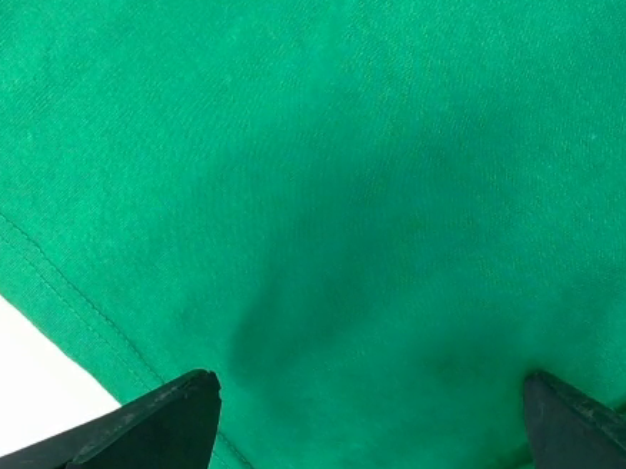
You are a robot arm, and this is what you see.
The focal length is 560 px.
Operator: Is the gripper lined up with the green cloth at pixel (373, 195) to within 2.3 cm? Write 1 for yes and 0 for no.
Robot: 0
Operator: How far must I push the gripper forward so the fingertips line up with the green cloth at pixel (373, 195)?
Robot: Looks like 30 mm.
